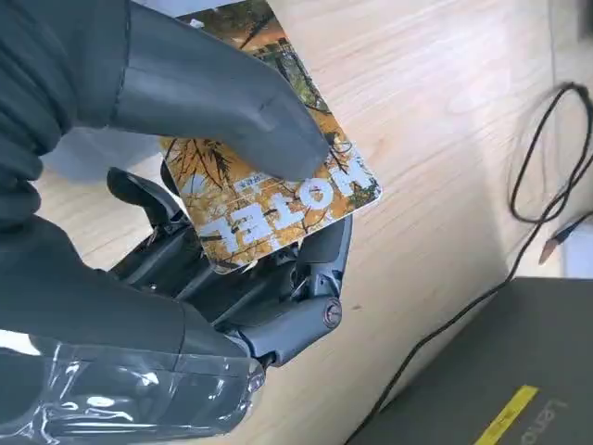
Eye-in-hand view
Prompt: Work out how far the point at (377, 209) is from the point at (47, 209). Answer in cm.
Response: 21.6 centimeters

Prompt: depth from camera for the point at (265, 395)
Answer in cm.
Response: 28.5 centimeters

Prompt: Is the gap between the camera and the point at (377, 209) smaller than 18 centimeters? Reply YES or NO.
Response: NO

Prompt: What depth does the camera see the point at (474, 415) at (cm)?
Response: 28.1 centimeters

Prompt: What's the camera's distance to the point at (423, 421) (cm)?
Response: 30.6 centimeters

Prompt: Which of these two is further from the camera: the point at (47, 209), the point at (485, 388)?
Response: the point at (485, 388)

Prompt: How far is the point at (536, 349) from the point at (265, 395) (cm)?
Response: 21.5 centimeters

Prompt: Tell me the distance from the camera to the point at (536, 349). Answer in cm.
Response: 30.8 centimeters

